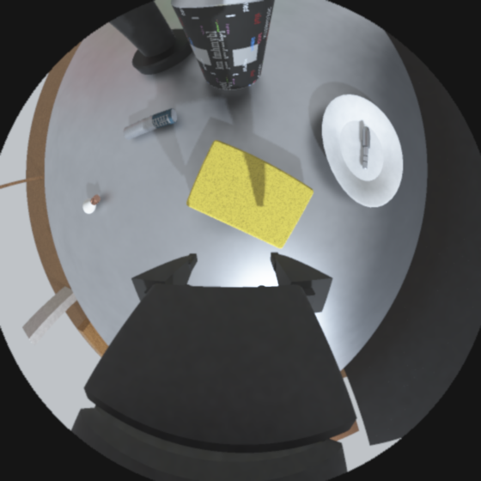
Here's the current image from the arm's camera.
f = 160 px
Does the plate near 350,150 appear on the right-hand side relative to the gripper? yes
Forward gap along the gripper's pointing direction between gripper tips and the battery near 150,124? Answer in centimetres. ~3.3 centimetres
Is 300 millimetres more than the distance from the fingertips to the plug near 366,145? yes
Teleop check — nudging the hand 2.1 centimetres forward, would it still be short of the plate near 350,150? yes
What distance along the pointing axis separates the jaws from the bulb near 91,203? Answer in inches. ~1.3 inches
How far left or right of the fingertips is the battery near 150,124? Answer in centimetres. left 9.1 centimetres
